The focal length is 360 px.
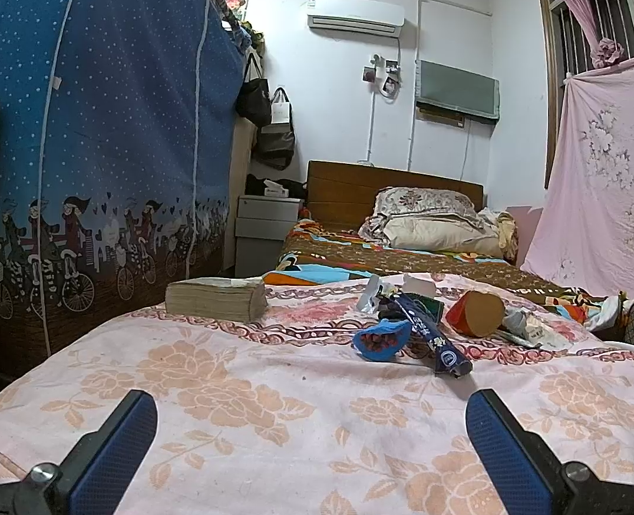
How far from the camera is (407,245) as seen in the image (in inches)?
84.52

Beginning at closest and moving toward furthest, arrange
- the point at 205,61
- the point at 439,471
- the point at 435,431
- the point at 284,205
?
1. the point at 439,471
2. the point at 435,431
3. the point at 205,61
4. the point at 284,205

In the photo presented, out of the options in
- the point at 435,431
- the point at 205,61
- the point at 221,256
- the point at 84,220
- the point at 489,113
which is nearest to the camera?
the point at 435,431

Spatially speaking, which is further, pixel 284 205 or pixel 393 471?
pixel 284 205

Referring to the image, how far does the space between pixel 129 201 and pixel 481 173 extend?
270.8 centimetres

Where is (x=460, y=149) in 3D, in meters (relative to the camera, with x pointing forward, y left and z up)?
(2.747, -1.180, 0.911)

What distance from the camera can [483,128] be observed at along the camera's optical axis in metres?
2.71

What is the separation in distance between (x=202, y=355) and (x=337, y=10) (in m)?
3.04

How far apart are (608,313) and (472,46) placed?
274.4 centimetres

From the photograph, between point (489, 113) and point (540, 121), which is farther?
point (489, 113)

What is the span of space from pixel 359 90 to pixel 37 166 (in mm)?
2594

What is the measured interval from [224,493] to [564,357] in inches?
11.65

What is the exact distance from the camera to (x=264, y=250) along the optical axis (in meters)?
2.38

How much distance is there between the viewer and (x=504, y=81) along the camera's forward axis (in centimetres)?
243.5

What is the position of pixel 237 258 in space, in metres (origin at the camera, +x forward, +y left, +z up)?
(2.393, 0.533, -0.005)

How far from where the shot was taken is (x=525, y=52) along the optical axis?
205.2 cm

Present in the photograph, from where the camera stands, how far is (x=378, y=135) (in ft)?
9.04

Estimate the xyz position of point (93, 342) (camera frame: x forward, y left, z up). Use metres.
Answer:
(0.240, 0.176, -0.063)

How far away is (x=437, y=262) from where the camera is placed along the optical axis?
5.841 feet

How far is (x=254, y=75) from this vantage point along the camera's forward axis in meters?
2.09

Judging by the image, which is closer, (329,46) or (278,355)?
(278,355)

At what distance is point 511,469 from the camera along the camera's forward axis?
0.07 metres

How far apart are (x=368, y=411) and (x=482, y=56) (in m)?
3.38
